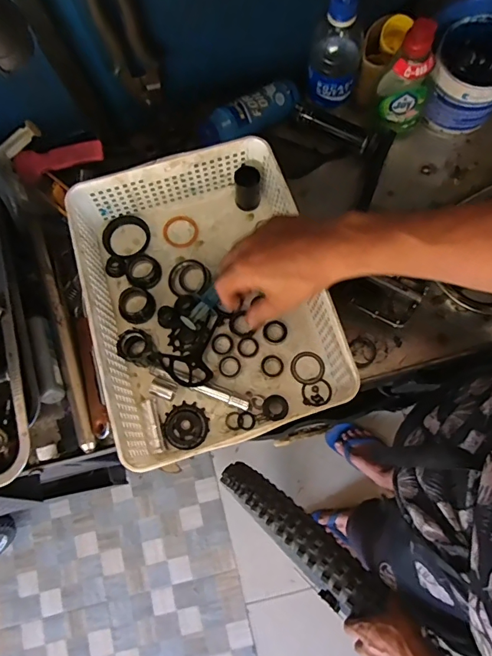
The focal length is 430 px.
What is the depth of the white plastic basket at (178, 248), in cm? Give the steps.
Edges: (155, 162), (246, 440)
Real span ≈ 34.0 cm
Span in pixels = √((246 − 155)² + (440 − 162)²) = 293 px
Distance from the camera = focal length × real span / span in pixels = 430 × 34.0 / 293 = 49.9 cm
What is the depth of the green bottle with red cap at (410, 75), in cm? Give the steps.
Edges: (424, 18), (390, 130)
Real span ≈ 14.0 cm
Span in pixels = √((424 − 390)² + (130 − 18)²) = 117 px
Distance from the camera = focal length × real span / span in pixels = 430 × 14.0 / 117 = 51.5 cm
